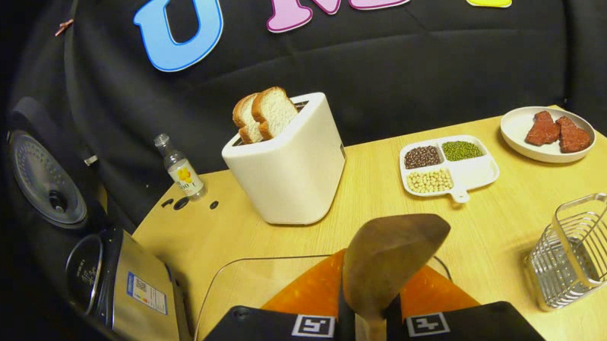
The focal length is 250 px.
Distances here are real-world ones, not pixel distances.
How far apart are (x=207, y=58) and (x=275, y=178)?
1.424 feet

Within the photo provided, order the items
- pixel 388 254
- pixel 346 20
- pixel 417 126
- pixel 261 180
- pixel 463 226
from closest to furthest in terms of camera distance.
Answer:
1. pixel 388 254
2. pixel 463 226
3. pixel 261 180
4. pixel 346 20
5. pixel 417 126

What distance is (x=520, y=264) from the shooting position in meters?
0.171

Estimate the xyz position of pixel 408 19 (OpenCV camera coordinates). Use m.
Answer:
(0.222, -0.400, 0.425)

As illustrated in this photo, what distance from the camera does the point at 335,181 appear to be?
1.352ft

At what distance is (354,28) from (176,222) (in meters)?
0.667

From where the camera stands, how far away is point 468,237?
0.240 meters

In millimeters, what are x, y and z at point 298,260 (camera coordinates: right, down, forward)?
(-13, 143, 325)

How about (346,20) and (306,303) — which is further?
(346,20)

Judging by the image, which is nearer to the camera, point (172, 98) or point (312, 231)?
point (312, 231)

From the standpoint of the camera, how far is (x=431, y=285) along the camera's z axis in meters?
0.086

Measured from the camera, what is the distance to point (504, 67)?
17.68 inches

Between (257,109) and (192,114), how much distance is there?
410 mm

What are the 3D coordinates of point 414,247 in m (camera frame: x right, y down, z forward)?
(0.036, 0.031, 0.074)

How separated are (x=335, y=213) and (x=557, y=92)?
0.909 meters

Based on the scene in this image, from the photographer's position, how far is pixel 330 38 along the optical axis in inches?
18.82

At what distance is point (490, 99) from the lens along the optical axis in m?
0.511

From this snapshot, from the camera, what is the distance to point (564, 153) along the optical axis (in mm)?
229

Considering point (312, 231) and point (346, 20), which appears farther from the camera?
point (346, 20)

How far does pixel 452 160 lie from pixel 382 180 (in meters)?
0.128

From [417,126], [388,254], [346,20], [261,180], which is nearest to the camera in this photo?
[388,254]

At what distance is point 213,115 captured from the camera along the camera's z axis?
0.615m

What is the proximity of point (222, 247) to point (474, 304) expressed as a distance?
1.343 feet
